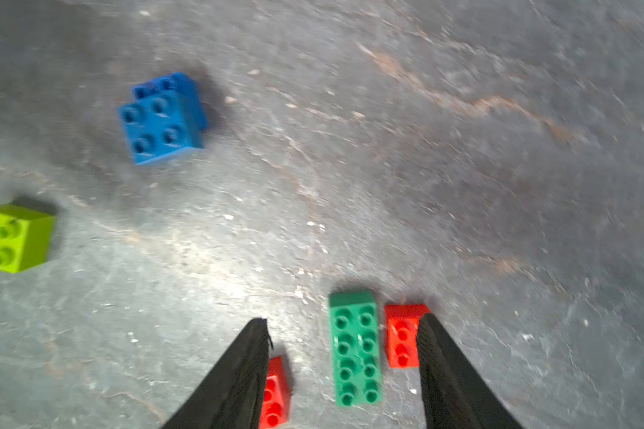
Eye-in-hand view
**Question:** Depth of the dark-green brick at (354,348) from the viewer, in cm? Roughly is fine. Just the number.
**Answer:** 19

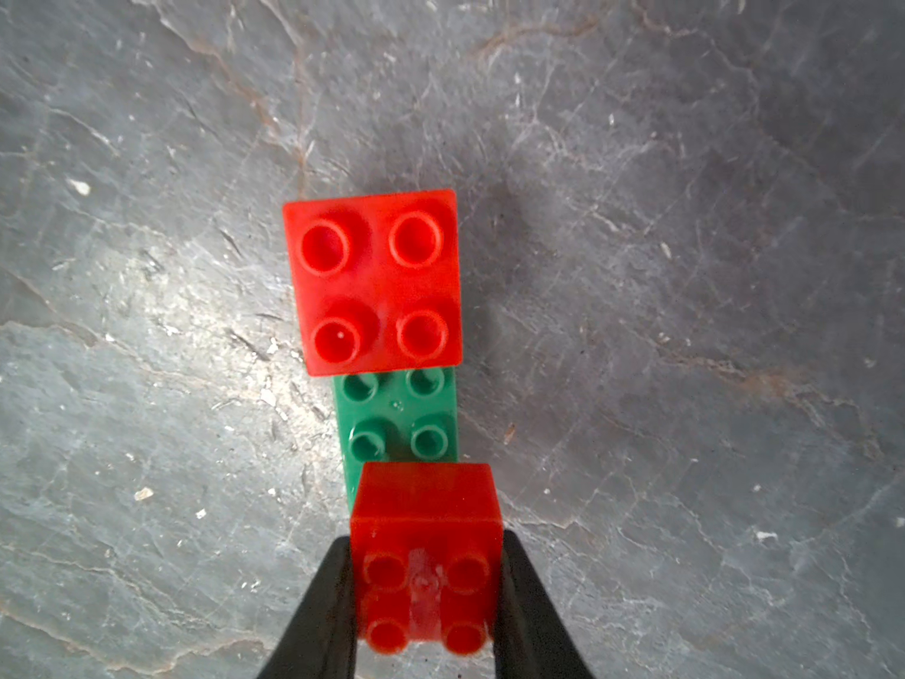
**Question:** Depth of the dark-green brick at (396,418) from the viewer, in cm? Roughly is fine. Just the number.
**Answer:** 10

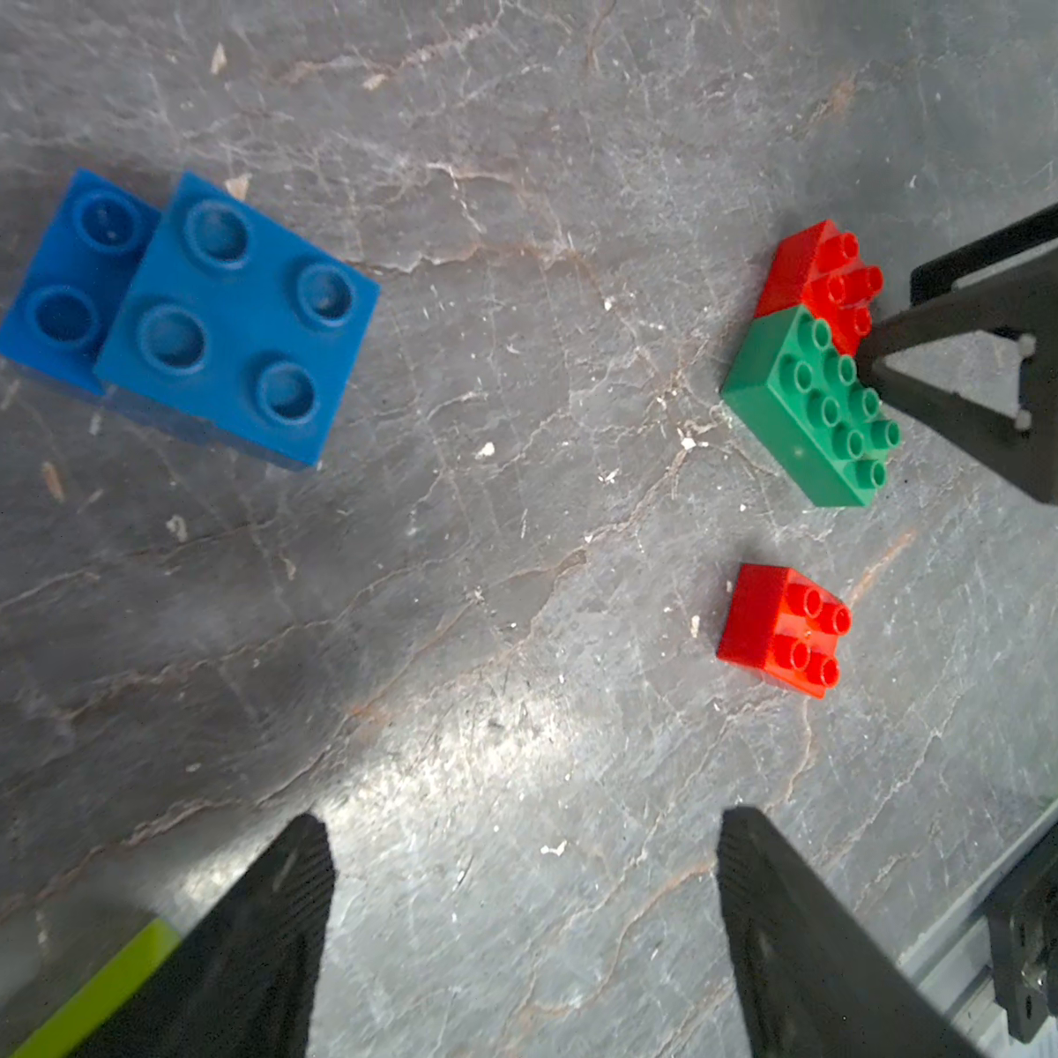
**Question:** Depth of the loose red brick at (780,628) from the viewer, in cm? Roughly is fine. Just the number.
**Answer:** 18

